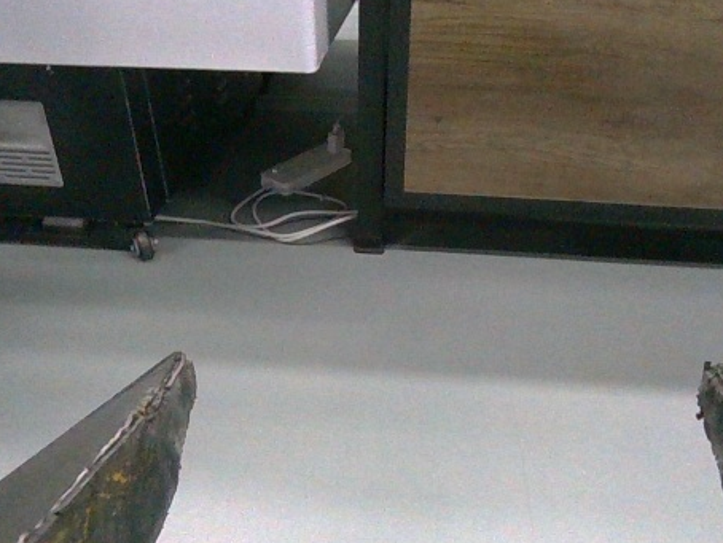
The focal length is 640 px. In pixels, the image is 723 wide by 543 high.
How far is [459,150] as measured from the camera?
3.228 feet

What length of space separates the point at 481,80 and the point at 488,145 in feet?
0.340

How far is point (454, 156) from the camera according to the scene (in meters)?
0.992

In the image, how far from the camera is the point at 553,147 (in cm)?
96.4

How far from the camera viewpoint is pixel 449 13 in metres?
0.876

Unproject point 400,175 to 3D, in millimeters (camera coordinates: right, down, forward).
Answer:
(63, -154, 1013)

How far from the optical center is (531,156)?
0.978 metres

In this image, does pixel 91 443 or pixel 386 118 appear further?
pixel 386 118

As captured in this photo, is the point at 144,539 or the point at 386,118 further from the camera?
the point at 386,118

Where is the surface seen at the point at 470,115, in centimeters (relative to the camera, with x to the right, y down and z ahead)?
(16.6, -23.8, 95.1)

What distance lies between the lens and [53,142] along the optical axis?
1.037 meters

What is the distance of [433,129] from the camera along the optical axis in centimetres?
97.0

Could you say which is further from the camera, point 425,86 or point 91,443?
point 425,86

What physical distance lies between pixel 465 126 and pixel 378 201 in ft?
0.616

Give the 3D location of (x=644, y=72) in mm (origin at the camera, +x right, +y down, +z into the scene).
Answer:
(409, -288, 887)

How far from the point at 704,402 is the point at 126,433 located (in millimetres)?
85

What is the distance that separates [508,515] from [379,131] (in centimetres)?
57.5

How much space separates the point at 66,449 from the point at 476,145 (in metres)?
0.950

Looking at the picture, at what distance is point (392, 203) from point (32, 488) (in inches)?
38.89

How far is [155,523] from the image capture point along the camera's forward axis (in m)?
0.090

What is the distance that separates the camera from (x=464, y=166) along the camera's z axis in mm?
999
